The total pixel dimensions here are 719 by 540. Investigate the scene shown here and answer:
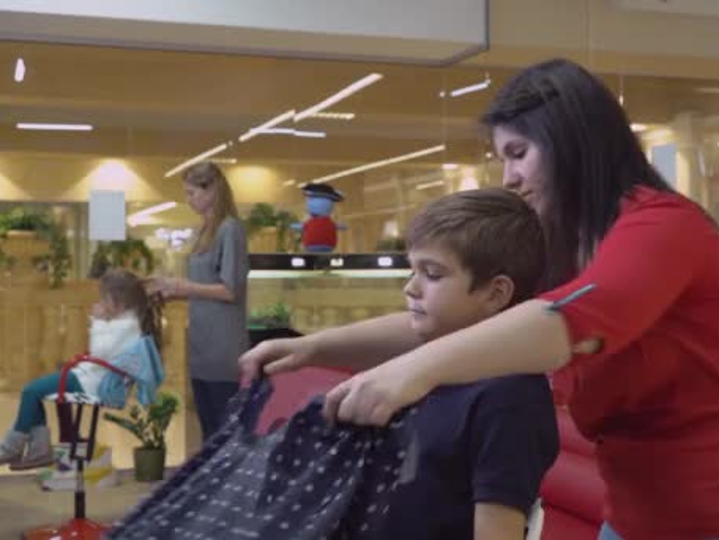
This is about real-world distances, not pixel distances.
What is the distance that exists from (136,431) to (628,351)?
6009mm

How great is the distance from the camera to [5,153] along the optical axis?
24.0 ft

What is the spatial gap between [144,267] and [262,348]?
6.09 m

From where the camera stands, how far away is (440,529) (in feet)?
4.43

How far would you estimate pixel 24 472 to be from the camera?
23.6 feet

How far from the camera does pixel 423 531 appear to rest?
1.34m

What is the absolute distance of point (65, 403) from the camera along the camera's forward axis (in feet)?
16.7

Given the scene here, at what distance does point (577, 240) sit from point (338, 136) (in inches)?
254

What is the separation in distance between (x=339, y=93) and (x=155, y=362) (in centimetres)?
303

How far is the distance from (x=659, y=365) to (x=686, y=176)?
492 cm

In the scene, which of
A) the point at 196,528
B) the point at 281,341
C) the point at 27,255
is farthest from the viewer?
the point at 27,255

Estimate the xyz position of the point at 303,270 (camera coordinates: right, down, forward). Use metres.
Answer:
(-0.32, 0.00, 6.82)

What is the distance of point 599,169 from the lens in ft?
4.55

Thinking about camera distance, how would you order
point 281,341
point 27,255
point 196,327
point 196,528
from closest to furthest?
point 196,528, point 281,341, point 196,327, point 27,255

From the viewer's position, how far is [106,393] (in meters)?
5.08

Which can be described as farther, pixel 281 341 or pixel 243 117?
pixel 243 117

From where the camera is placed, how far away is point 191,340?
552 centimetres

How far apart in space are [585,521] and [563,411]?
24.3 inches

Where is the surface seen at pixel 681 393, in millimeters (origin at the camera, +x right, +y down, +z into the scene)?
(383, 147, 1400)

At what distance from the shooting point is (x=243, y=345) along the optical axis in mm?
5644

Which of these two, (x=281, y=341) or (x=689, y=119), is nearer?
(x=281, y=341)

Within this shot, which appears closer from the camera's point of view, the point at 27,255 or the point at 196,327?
the point at 196,327

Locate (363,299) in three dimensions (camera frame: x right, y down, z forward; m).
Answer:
(0.02, 0.18, 7.29)
